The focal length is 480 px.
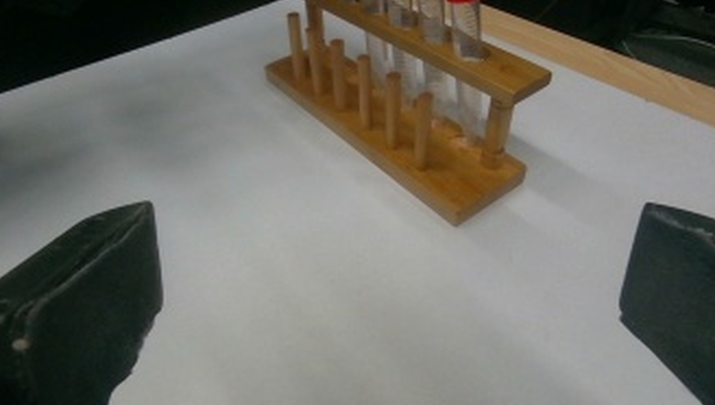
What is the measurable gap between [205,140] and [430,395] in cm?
25.8

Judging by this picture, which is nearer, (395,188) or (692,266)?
(692,266)

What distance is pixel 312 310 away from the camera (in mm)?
264

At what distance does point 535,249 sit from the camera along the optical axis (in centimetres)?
29.0

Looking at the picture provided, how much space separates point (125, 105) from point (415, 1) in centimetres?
27.2

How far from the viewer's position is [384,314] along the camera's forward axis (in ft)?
0.856

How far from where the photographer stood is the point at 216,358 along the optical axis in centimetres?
24.4

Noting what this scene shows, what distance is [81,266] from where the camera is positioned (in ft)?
0.210

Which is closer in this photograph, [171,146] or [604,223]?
[604,223]

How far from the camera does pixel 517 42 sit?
51.7 cm

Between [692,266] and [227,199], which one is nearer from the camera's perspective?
[692,266]

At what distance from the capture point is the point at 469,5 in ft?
0.860

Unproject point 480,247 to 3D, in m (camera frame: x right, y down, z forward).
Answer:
(0.075, 0.027, 0.293)

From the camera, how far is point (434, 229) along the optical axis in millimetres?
303

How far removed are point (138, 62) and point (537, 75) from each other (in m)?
0.393

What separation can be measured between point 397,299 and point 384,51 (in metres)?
0.195

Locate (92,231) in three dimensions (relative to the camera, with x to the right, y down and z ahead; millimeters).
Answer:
(-41, 5, 73)
